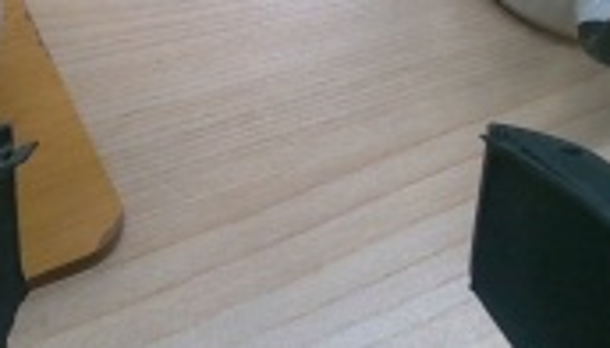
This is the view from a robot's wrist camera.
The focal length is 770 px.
The spot at x=281, y=172 is at a depth of 21cm.
The spot at x=345, y=296 and the spot at x=157, y=23 are 11cm apart.
distance from the spot at x=281, y=172 to the spot at x=44, y=136 is roughly 7cm
